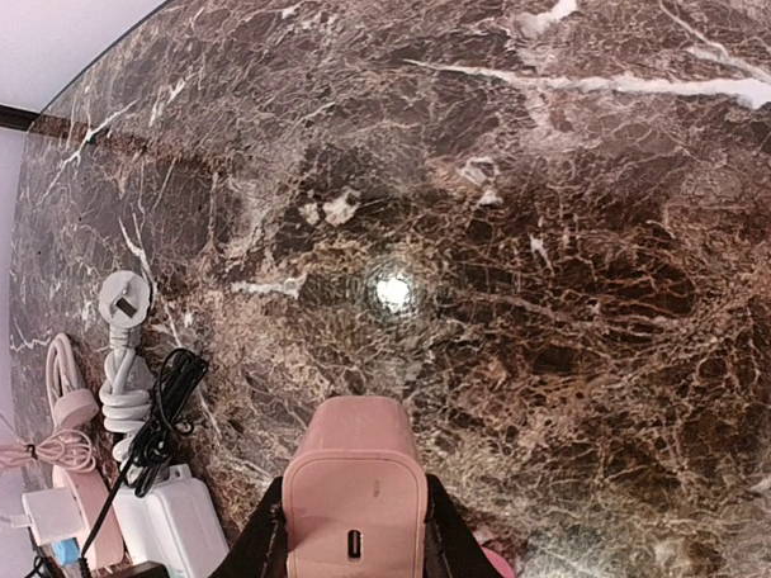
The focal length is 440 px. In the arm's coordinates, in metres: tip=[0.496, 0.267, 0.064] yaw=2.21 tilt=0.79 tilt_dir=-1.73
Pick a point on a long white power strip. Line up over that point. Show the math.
Long white power strip: pixel (169, 526)
Spot straight below the gripper: (441, 443)
Offset right in the image: about -0.126 m
Offset up in the image: about -0.064 m
Image right, in the arm's axes = (cos(yaw), sin(yaw)) = (cos(2.21), sin(2.21)) = (-0.597, 0.803)
Image up, in the arm's axes = (-sin(yaw), cos(yaw)) = (-0.803, -0.597)
Move = offset right * image right + offset up * image up = -0.126 * (-0.597, 0.803) + (-0.064) * (-0.803, -0.597) = (0.127, -0.063) m
Target = tip + move = (0.496, 0.267) + (0.127, -0.063) = (0.623, 0.204) m
Length of the move = sqrt(0.127^2 + (-0.063)^2) = 0.142 m
Already lined up (within 0.02 m)? 0.142 >= 0.02, so no
